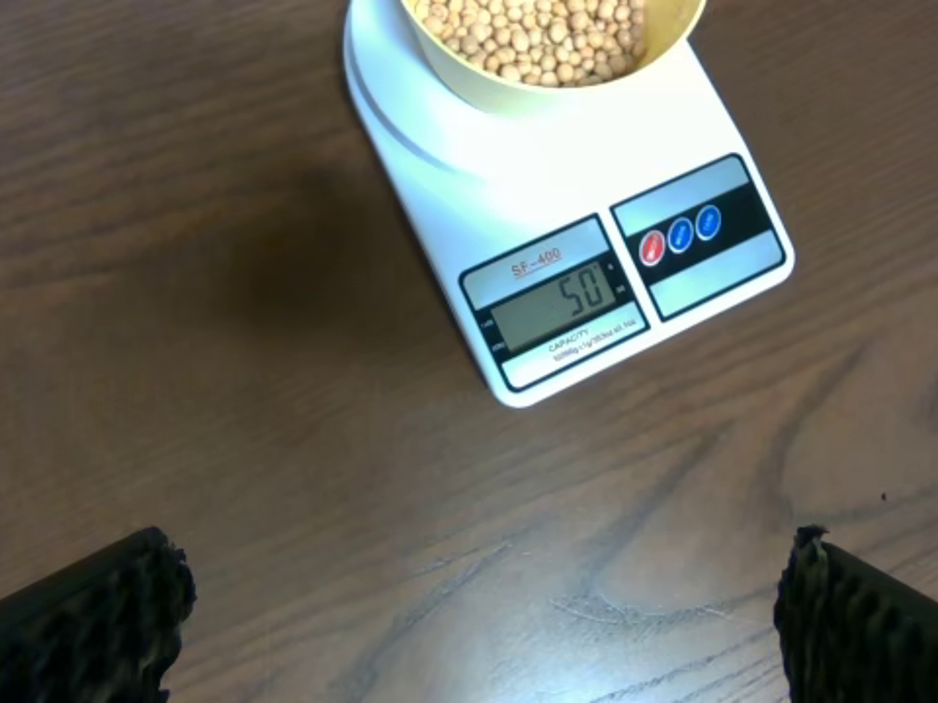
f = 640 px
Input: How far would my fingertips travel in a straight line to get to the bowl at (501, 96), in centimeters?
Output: About 18 centimeters from the bowl at (501, 96).
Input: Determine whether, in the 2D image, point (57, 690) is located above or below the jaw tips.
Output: Point (57, 690) appears below the jaw tips in the 2D image.
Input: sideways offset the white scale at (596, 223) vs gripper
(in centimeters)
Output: I'd say 5 centimeters to the right.
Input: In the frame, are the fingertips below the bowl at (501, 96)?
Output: Yes.
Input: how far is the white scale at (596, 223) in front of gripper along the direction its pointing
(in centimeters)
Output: 20 centimeters ahead.
